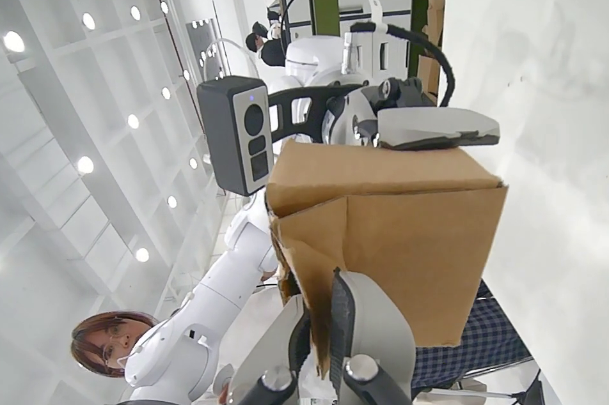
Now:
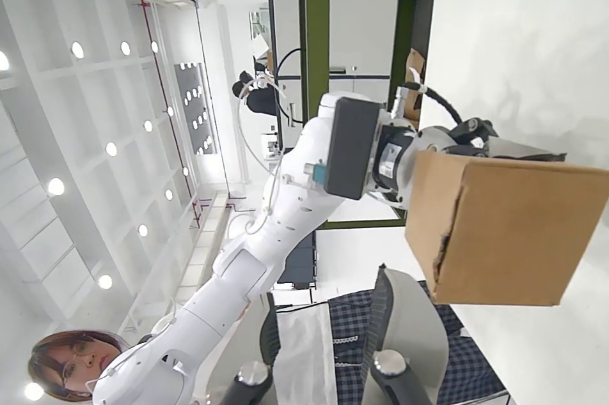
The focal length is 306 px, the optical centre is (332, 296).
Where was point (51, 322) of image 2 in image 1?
[97, 296]
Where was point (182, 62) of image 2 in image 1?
[194, 21]
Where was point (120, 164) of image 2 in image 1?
[143, 136]
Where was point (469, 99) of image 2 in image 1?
[496, 28]
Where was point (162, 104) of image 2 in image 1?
[178, 68]
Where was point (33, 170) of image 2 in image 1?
[62, 150]
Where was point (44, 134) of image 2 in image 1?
[67, 112]
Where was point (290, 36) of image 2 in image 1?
out of view
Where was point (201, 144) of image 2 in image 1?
hidden
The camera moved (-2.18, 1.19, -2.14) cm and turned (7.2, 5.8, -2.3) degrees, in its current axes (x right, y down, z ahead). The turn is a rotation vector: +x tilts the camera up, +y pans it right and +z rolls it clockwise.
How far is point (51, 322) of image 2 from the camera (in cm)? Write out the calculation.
Same point in image 1: (97, 296)
Lens distortion: too large to triangulate
Estimated depth ≈ 391.8 cm
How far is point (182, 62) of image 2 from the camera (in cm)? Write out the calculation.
Same point in image 1: (194, 21)
Lens distortion: too large to triangulate
Estimated depth ≈ 584.7 cm
